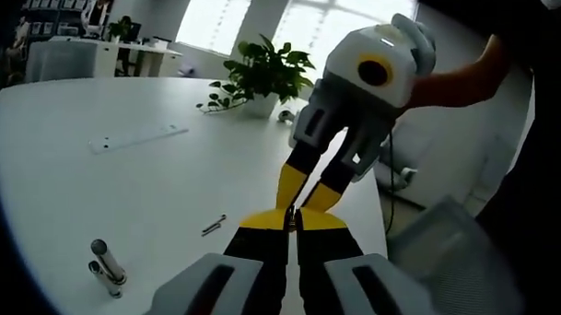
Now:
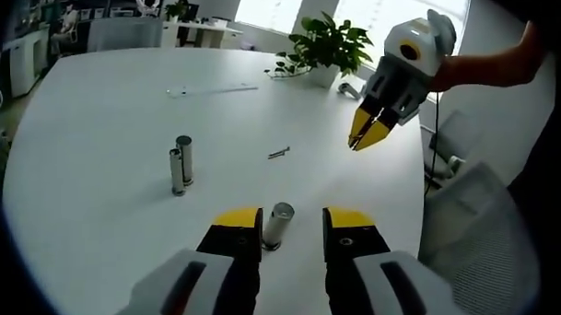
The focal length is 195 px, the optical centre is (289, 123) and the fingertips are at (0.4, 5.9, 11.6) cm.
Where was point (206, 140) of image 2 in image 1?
[132, 214]
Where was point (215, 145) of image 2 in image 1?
[142, 221]
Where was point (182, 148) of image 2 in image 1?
[102, 258]
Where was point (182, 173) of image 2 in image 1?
[110, 276]
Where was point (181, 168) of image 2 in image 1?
[108, 272]
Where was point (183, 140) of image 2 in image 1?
[99, 247]
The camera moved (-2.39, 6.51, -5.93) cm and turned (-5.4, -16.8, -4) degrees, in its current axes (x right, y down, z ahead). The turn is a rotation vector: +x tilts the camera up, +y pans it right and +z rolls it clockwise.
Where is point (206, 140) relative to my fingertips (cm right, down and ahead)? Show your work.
Same point in image 1: (132, 214)
Lens distortion: too large to triangulate
Depth ≈ 31.0 cm
Right of the camera ≈ -14.1 cm
Down from the camera ≈ 2.9 cm
From the fingertips = (right, down, depth) - fingertips = (-14.1, 2.9, 31.0) - (0.4, 5.9, 11.6) = (-14.5, -3.0, 19.4) cm
Between the fingers? no
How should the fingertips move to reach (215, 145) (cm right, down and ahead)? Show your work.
Same point in image 1: (142, 221)
Lens distortion: too large to triangulate
Depth ≈ 30.7 cm
Right of the camera ≈ -12.4 cm
Down from the camera ≈ 3.8 cm
From the fingertips = (right, down, depth) - fingertips = (-12.4, 3.8, 30.7) - (0.4, 5.9, 11.6) = (-12.8, -2.1, 19.1) cm
Between the fingers? no
